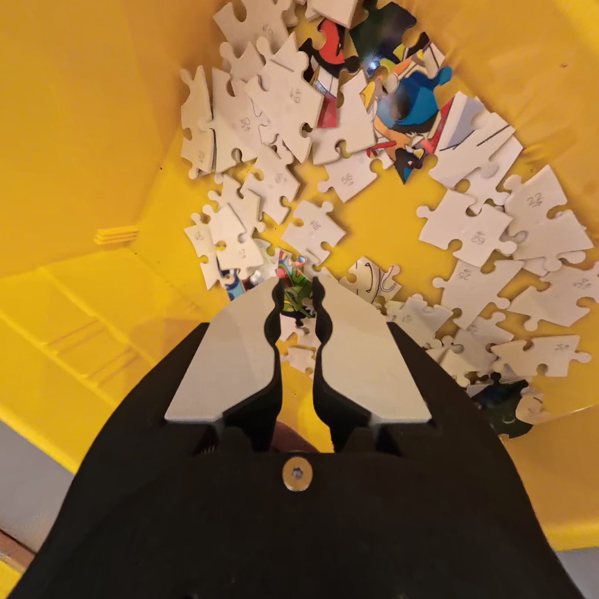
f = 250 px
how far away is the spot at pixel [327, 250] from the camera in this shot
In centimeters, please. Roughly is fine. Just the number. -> 14
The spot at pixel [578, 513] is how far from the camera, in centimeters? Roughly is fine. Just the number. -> 11
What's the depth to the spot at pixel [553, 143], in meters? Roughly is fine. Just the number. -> 0.09
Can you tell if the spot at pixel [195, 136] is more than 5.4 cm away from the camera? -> yes
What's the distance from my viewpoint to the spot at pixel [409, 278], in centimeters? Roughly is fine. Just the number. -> 13
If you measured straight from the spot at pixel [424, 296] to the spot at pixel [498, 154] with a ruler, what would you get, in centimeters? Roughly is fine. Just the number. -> 7
